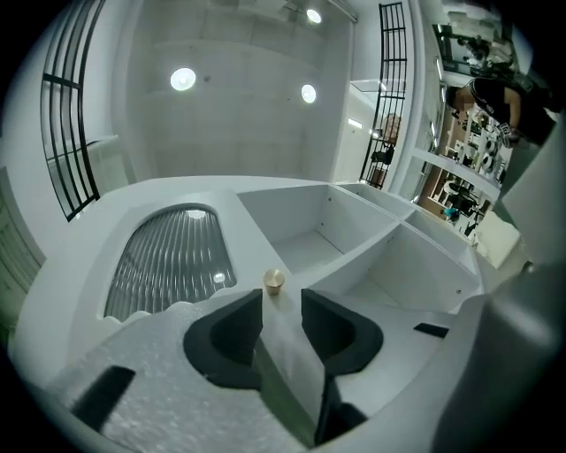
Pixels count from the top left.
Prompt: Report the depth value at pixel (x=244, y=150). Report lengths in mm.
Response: Maybe 3526 mm.

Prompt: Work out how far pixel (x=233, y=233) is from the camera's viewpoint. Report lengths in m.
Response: Approximately 0.201 m.

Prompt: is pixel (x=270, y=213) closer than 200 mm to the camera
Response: No.

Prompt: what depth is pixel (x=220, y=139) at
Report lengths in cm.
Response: The depth is 304.7 cm.

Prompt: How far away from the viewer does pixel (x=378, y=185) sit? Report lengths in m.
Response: The depth is 3.421 m.

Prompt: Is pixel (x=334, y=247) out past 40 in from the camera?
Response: No.

